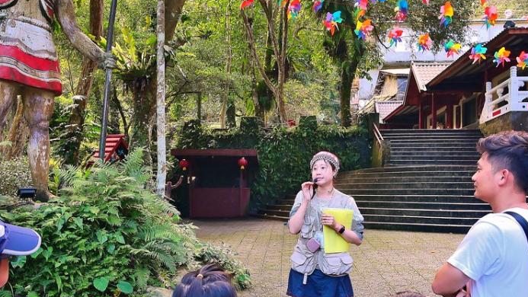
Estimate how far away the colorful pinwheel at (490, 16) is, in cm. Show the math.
Edges: (490, 5), (490, 25)
True size ~ 28.7 cm
Apparent size = 25 - 5 = 20 px
Focal length ~ 460 px
Depth = focal length * true size / apparent size = 460 * 28.7 / 20 = 660.1 cm
